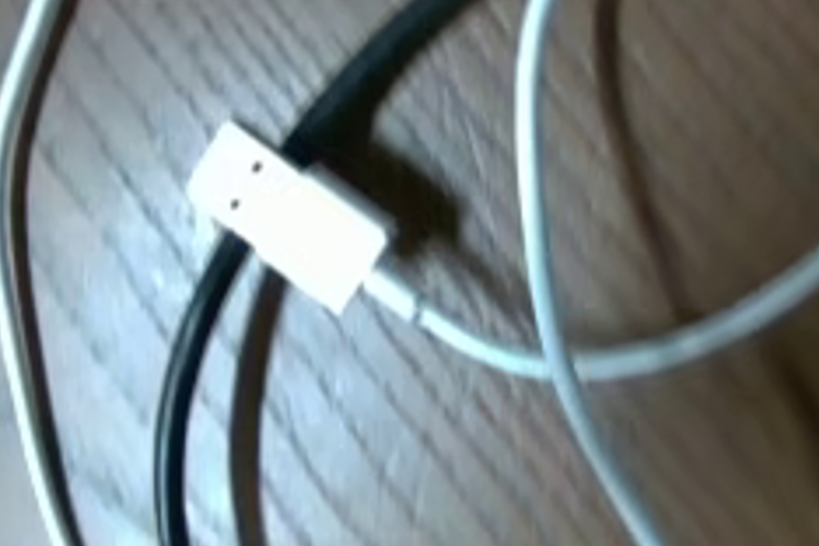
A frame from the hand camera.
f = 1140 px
length of the small white plug at pixel column 288, row 208 (inches): 1.1
the small white plug at pixel column 288, row 208 span across (inches): 0.5
depth to the small white plug at pixel column 288, row 208 (inches): 5.8
